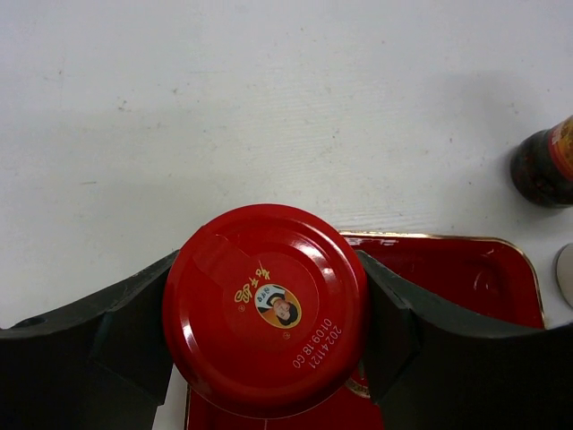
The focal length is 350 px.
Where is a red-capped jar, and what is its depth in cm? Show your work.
Pixel: (265, 299)
Opposite edges: (163, 311), (367, 311)
Apparent size = 367 − 163 = 204 px
Actual size ≈ 6.3 cm
Depth = focal length × actual size ÷ apparent size = 350 × 6.3 ÷ 204 = 10.8 cm
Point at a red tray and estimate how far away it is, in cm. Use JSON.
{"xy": [482, 273], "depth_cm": 26.3}
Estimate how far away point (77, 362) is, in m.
0.067
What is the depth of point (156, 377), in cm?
10.8
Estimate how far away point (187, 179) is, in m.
0.263
